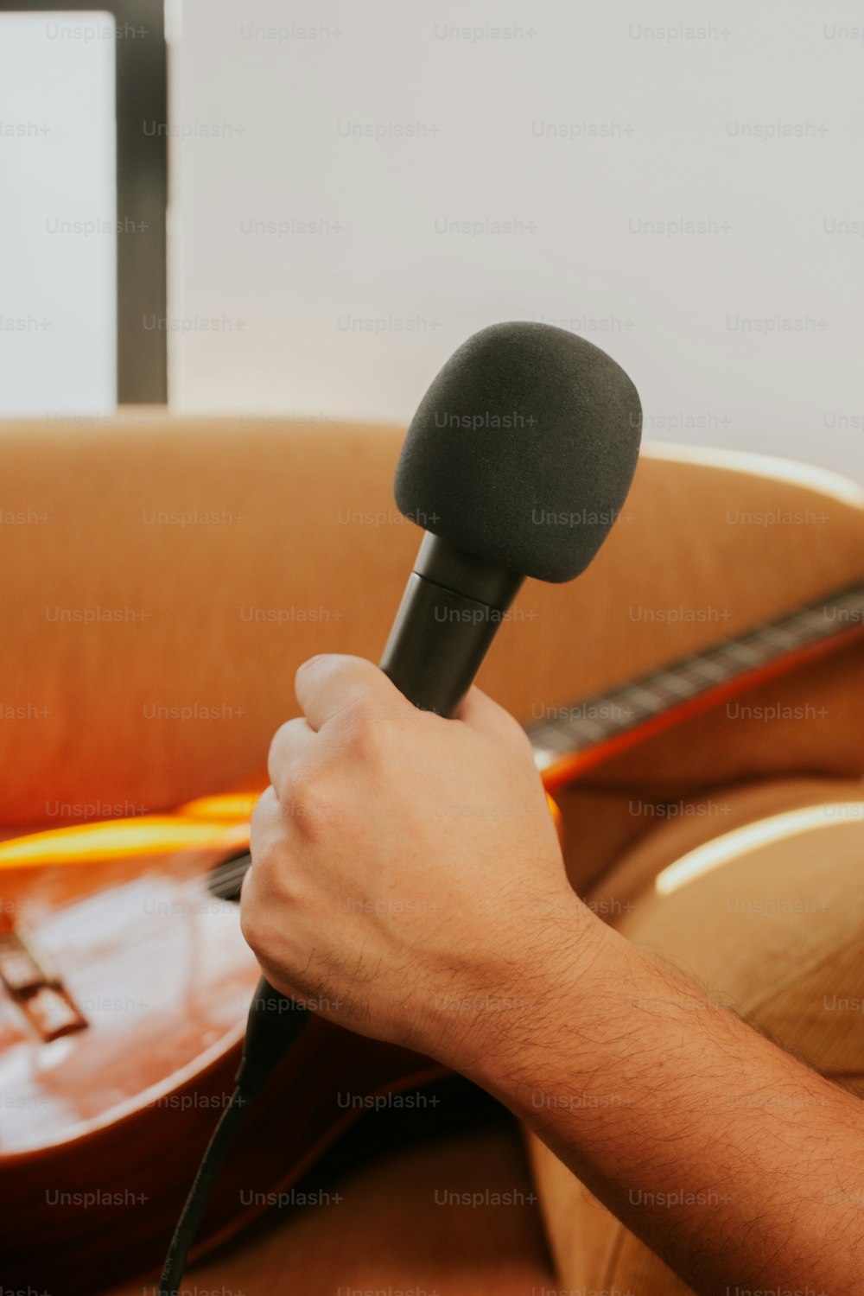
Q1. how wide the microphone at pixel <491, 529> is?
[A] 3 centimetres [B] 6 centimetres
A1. B

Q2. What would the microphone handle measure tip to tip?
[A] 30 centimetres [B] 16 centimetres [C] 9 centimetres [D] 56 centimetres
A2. B

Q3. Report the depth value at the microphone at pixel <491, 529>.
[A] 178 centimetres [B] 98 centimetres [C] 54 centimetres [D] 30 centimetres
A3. D

